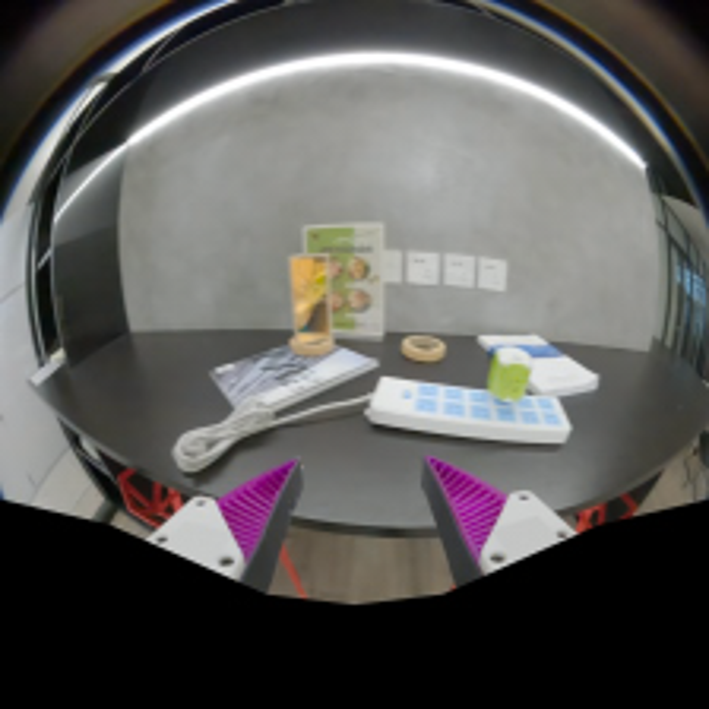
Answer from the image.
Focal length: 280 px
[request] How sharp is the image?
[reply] Somewhat blurry and low in detail.
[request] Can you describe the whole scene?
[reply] A wide fisheye view shows a dark table against a grey wall, with a gripper's two purple-lined fingers in the foreground. On the table are a white power strip with its cord bundled, a small green and white object, a roll of tape, some printed material and an upright green and white sign. A bright strip of light curves across the top of the wall, and white panels are mounted lower down on it.
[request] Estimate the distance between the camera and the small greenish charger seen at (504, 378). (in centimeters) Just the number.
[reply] 35.9
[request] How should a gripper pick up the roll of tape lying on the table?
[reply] Grip it gently across its outer edges from above, then lift it straight up.
